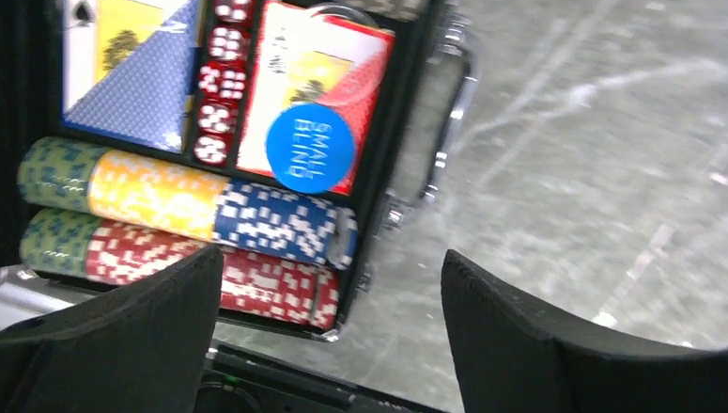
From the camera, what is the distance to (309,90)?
0.22 meters

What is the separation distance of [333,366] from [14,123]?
0.26 metres

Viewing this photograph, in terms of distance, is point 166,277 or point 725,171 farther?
point 725,171

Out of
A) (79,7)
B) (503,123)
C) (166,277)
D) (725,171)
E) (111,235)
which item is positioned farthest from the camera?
(725,171)

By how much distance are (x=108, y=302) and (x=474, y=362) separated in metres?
0.09

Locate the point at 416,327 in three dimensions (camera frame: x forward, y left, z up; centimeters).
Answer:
(31.1, -4.0, -9.3)

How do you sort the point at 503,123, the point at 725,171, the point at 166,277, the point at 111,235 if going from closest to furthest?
the point at 166,277 < the point at 111,235 < the point at 503,123 < the point at 725,171

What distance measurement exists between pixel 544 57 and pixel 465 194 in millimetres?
95

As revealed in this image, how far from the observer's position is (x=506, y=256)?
293 millimetres

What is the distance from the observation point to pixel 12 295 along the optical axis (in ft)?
0.90

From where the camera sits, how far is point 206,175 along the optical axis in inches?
8.90

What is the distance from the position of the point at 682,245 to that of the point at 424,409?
0.766ft

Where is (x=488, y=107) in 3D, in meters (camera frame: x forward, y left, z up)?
(0.254, -0.077, 0.061)

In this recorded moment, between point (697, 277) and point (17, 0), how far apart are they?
17.86 inches

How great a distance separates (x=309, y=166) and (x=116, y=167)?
0.10m

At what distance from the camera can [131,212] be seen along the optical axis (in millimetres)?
215

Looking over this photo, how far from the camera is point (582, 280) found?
0.998 ft

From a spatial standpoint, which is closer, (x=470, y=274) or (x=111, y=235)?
(x=470, y=274)

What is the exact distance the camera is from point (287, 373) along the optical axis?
0.32 meters

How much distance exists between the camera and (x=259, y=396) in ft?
1.02

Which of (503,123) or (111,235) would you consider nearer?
(111,235)

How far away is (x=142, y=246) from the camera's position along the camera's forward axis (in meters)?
0.23

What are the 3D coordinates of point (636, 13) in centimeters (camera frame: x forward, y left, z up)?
(24.0, -15.8, 11.2)
